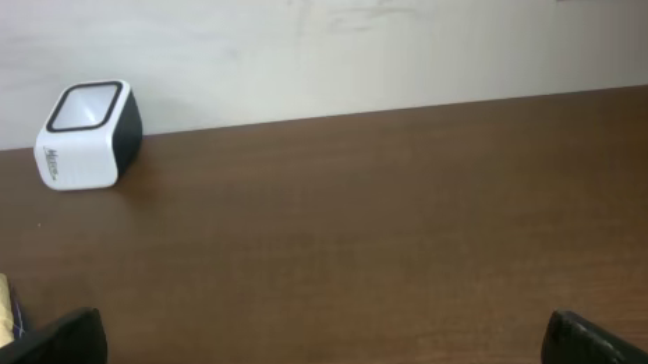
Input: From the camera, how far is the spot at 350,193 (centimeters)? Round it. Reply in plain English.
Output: The z-distance from the camera to the spot at 350,193 is 46 cm.
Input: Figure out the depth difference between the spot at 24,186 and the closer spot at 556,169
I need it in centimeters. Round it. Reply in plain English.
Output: The range offset of the spot at 24,186 beyond the spot at 556,169 is 7 cm.
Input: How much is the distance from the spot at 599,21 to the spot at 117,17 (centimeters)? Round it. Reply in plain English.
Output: Measured in 3D, the distance from the spot at 599,21 to the spot at 117,17 is 62 cm.
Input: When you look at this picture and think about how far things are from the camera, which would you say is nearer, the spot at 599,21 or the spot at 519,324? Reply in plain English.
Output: Depth-wise, of the spot at 599,21 and the spot at 519,324, the nearer is the spot at 519,324.
